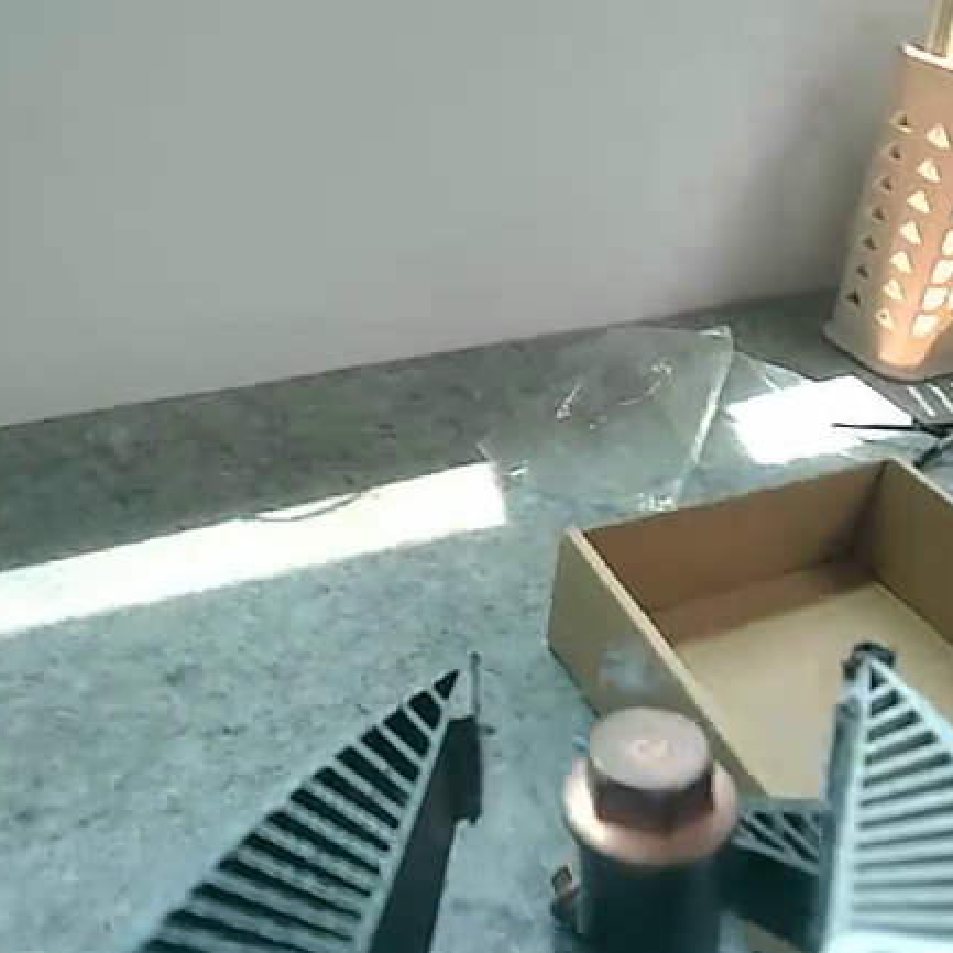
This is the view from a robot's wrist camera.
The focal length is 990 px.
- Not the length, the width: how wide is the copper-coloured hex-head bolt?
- 15 mm
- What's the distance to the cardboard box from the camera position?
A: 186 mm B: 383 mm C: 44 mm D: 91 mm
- B: 383 mm
